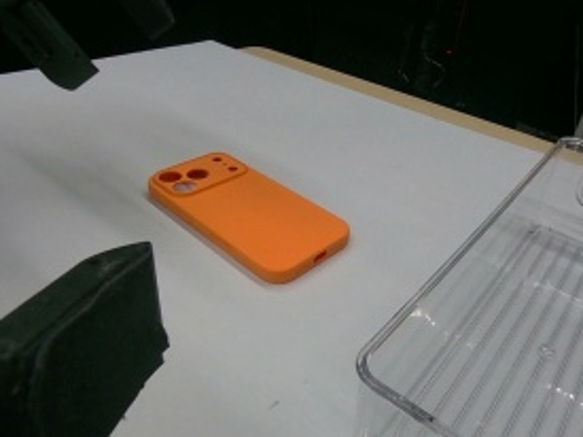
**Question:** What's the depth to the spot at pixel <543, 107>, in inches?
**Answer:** Roughly 66.4 inches.

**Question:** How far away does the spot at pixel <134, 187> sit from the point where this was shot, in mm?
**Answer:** Roughly 373 millimetres.

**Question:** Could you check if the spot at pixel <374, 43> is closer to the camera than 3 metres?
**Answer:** Yes.

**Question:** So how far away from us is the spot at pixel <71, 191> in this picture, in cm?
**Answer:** Roughly 36.5 centimetres.

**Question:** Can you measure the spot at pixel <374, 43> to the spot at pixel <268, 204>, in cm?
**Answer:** Roughly 149.3 centimetres.

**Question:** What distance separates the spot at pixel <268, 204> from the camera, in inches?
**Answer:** Roughly 13.2 inches.

